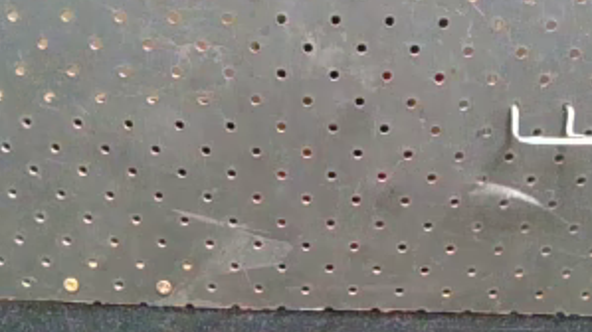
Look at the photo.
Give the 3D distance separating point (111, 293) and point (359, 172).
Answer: around 155mm
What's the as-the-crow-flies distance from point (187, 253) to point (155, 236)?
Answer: around 20mm
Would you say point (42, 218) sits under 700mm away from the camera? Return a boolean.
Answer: true
